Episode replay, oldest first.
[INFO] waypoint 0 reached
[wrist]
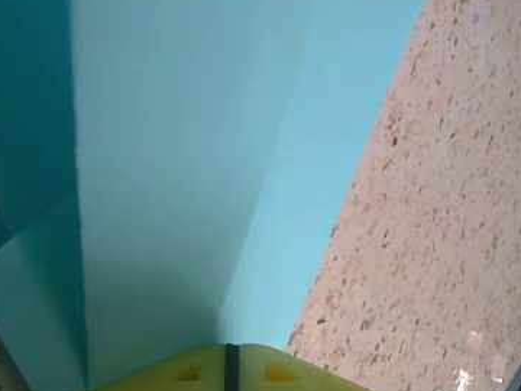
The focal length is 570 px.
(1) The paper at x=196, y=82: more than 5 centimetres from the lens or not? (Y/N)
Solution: Y.
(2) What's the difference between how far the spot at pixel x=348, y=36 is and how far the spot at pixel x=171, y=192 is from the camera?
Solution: 2.2 centimetres.
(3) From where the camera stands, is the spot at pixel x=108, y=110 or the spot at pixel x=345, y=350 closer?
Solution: The spot at pixel x=108, y=110.
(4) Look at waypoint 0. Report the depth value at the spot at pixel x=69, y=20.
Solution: 5.8 centimetres.
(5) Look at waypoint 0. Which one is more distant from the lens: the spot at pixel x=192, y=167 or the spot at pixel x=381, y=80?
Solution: The spot at pixel x=381, y=80.
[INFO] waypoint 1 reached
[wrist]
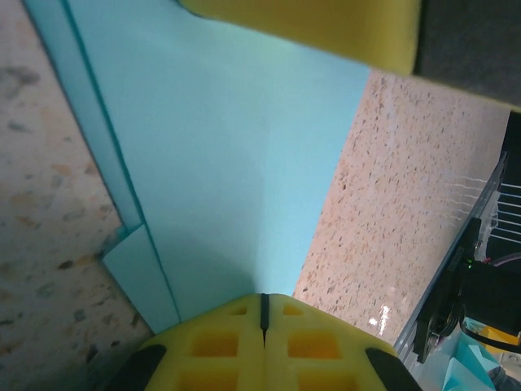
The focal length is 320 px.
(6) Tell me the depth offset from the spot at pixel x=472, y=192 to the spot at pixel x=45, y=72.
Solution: -31.3 centimetres.
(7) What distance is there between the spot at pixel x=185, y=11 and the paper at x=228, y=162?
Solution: 3.1 centimetres.
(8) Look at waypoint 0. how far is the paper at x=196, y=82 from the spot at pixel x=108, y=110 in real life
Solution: 1.4 centimetres.
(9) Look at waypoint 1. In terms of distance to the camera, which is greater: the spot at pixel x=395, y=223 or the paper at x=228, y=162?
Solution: The spot at pixel x=395, y=223.
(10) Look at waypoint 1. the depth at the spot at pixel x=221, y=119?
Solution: 6.9 centimetres.
